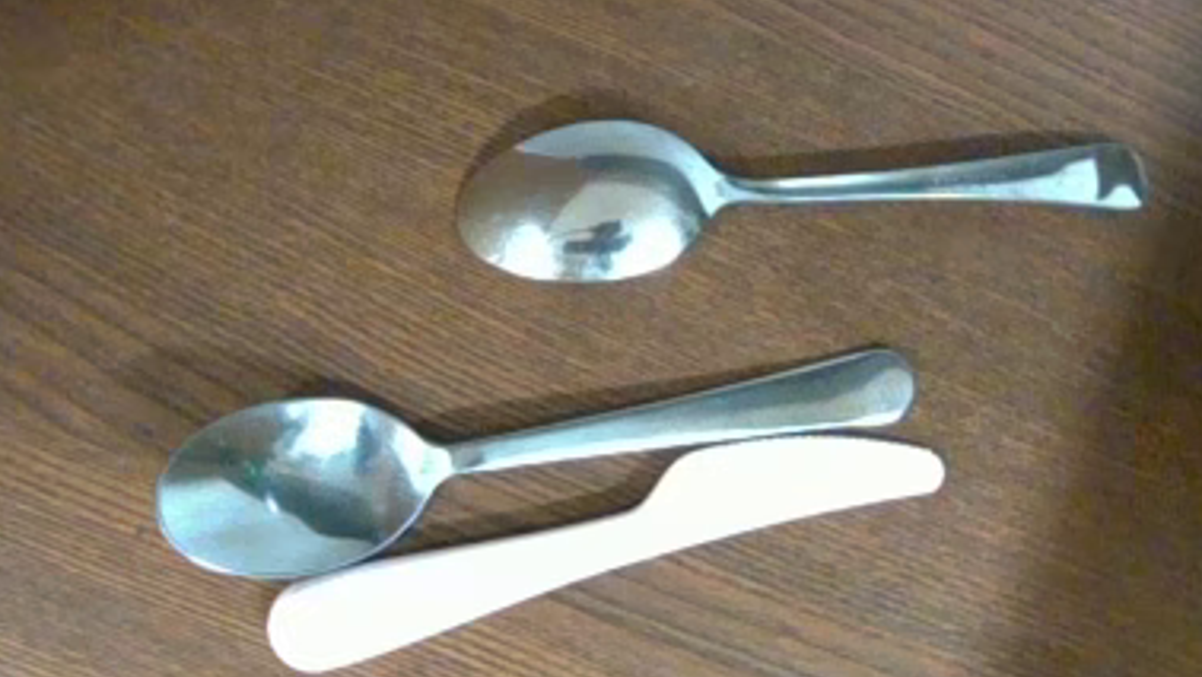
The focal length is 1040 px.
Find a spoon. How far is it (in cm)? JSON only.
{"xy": [593, 205], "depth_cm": 26.6}
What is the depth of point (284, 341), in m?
0.263
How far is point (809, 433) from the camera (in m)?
0.271
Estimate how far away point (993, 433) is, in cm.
27.6
